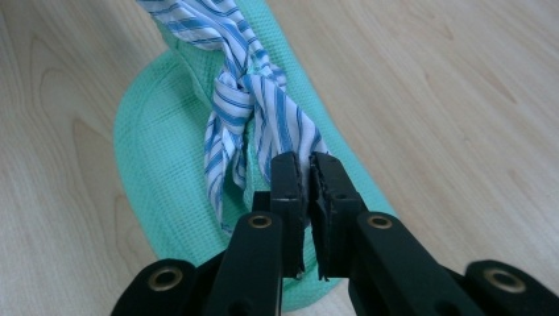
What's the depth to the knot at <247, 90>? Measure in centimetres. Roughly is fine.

10 cm

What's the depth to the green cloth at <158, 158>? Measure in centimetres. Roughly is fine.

16 cm

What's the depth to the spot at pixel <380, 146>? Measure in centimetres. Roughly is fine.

19 cm

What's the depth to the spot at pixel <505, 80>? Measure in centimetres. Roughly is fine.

23 cm

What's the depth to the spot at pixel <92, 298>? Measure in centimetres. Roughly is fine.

14 cm

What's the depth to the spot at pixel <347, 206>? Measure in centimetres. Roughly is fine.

7 cm

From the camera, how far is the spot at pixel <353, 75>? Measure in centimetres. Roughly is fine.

21 cm

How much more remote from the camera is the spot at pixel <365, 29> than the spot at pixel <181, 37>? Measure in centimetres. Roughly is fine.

12 cm

